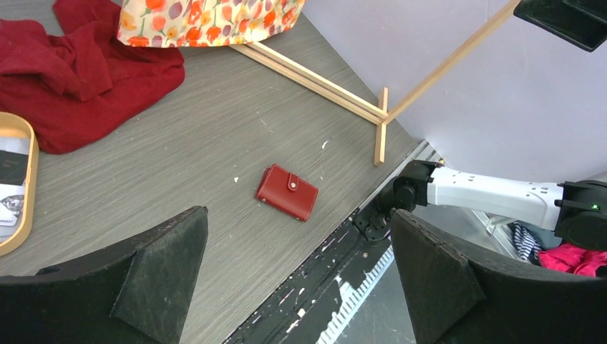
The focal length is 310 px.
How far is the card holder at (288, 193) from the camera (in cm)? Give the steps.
Actual size ≈ 10.9 cm
Edge pixels: (261, 179), (313, 205)
Size in pixels = √((313 - 261)² + (205 - 179)²) = 58 px
Distance = focal length · actual size / size in pixels = 310 · 10.9 / 58 = 58.3 cm
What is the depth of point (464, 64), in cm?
72.9
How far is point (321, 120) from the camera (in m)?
0.736
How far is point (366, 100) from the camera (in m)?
0.859
